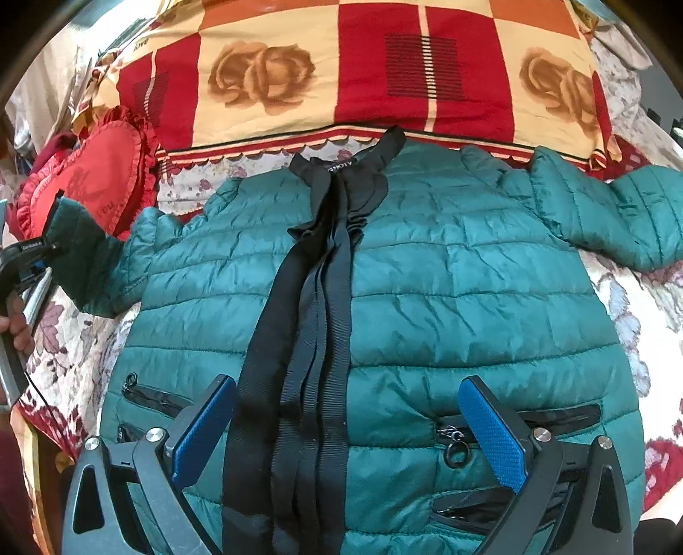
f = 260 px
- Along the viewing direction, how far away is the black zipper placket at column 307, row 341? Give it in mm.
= 159
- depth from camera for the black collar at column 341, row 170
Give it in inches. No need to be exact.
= 12
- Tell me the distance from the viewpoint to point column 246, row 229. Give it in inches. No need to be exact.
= 10
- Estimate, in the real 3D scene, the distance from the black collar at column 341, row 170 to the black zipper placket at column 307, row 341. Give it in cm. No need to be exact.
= 25
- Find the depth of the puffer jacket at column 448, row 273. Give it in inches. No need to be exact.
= 7
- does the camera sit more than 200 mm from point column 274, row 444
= nope
